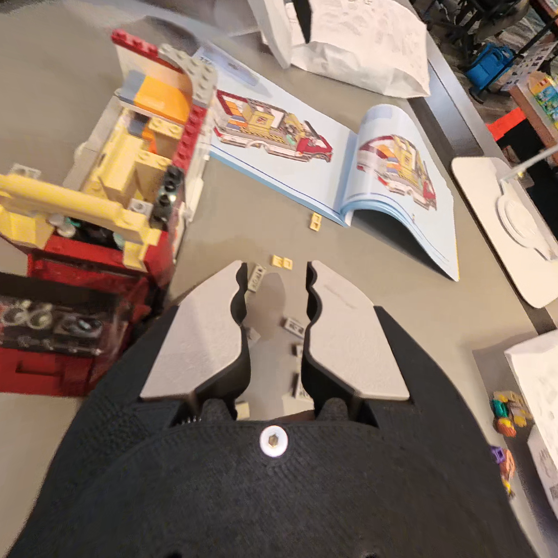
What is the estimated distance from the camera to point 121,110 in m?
0.152

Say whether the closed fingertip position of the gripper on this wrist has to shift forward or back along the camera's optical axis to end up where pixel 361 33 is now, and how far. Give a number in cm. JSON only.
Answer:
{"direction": "forward", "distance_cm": 12.7}

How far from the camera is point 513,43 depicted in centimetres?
367.4

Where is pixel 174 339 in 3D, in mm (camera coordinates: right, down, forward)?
(-35, 20, 78)

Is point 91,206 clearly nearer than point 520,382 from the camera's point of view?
Yes

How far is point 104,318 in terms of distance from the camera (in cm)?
10.3

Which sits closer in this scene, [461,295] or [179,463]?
[179,463]

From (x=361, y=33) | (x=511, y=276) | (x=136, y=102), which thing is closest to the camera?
(x=136, y=102)

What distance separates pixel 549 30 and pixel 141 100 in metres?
4.554

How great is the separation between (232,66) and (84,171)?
19.8 centimetres

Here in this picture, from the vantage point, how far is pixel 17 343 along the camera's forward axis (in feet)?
0.298

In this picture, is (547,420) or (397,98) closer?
(547,420)

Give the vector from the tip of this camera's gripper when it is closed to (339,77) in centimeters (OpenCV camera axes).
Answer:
(7.7, -24.5, 14.9)

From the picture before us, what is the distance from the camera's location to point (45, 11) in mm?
186

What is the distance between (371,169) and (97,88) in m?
0.229

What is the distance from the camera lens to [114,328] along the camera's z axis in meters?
0.101

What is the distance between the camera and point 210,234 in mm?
177

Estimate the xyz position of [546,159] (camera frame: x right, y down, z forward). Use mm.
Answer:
(1337, -596, 1169)

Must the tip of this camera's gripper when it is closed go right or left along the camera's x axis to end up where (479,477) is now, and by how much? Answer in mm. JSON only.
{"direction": "right", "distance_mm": 42}

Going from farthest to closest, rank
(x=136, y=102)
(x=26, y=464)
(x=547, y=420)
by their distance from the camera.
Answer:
(x=547, y=420), (x=136, y=102), (x=26, y=464)

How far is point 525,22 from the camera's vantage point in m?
4.042

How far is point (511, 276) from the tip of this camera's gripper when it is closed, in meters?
0.329

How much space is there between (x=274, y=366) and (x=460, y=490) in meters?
0.125

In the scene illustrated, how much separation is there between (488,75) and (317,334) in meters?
4.252

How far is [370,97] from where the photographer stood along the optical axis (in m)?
0.317

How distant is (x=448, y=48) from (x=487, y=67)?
0.577 m

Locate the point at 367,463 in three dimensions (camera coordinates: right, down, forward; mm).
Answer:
(18, 37, 47)
